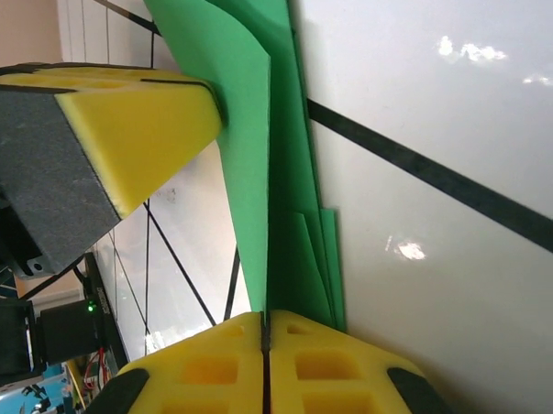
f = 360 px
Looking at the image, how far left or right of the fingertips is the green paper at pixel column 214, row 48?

Measured left/right from the fingertips, the green paper at pixel column 214, row 48 sits 0.6 in to the left.

